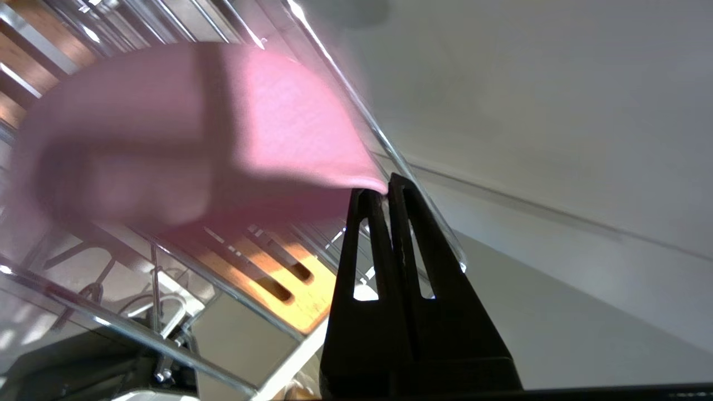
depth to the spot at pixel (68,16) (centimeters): 14
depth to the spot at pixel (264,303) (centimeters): 21
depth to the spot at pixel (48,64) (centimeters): 14
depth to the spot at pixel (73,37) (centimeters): 14
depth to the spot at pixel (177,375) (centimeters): 57
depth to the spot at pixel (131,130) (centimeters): 15
